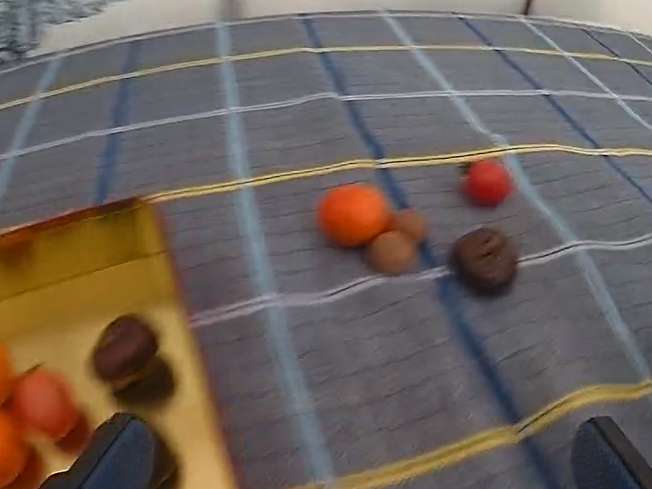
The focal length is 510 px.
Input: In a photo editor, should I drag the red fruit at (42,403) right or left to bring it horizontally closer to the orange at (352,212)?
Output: right
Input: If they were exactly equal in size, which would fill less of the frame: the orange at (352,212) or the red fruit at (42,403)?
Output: the orange
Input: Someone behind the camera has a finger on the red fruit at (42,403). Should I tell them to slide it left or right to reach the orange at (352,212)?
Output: right
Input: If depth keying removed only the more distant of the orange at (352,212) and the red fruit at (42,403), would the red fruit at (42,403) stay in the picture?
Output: yes
